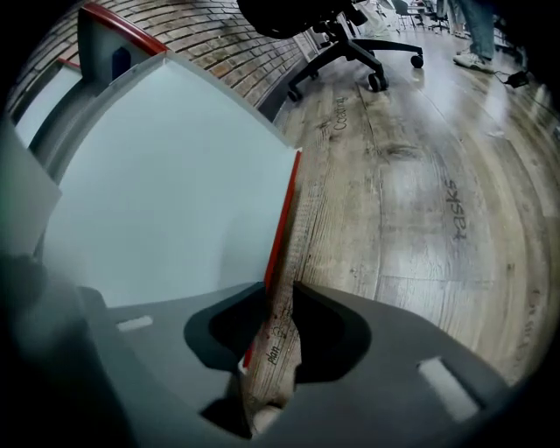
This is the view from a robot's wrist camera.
Operator: How much depth separates the spot at (343, 271) from the spot at (374, 154)? (Unit: inches) Format: JSON
Robot: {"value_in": 1.6}
Operator: Which of these is closer to the viewer: the spot at (277, 276) or the spot at (286, 134)? Format: JSON
Robot: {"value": "spot at (277, 276)"}
Operator: i need the depth for the spot at (370, 154)
(Unit: inches) Format: JSON
Robot: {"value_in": 8.7}
